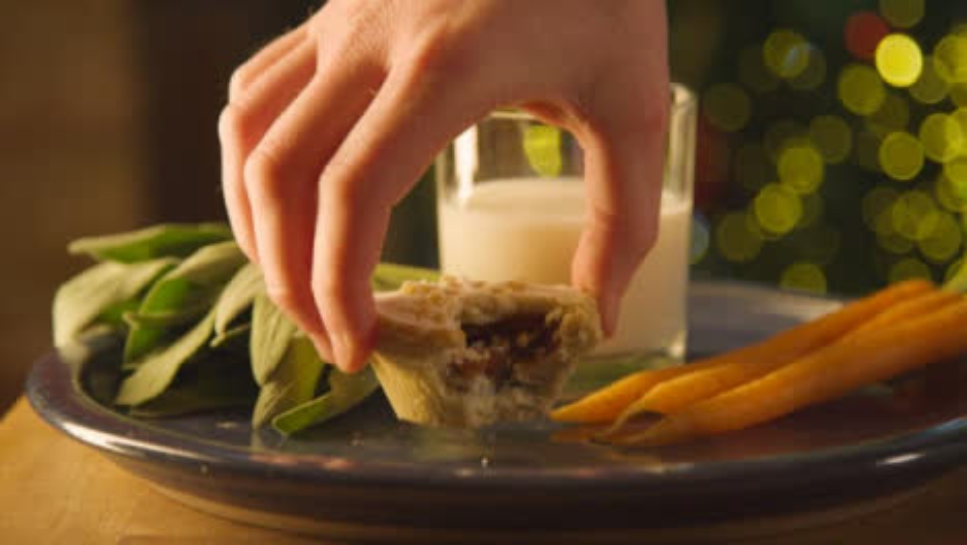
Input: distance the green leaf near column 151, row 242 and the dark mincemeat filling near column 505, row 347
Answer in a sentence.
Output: A straight line from the green leaf near column 151, row 242 to the dark mincemeat filling near column 505, row 347 would be 0.151 m long.
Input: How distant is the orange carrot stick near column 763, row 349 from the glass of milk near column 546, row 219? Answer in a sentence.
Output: The estimated distance from the orange carrot stick near column 763, row 349 to the glass of milk near column 546, row 219 is 0.080 m.
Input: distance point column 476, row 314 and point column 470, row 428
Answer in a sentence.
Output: Point column 476, row 314 and point column 470, row 428 are 0.031 m apart.
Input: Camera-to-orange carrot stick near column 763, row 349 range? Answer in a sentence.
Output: From the viewpoint of this photo, the orange carrot stick near column 763, row 349 is 0.598 m away.
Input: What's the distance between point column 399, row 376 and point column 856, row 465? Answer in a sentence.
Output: A straight line from point column 399, row 376 to point column 856, row 465 would be 0.125 m long.
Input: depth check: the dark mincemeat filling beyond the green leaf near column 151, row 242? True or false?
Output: False.
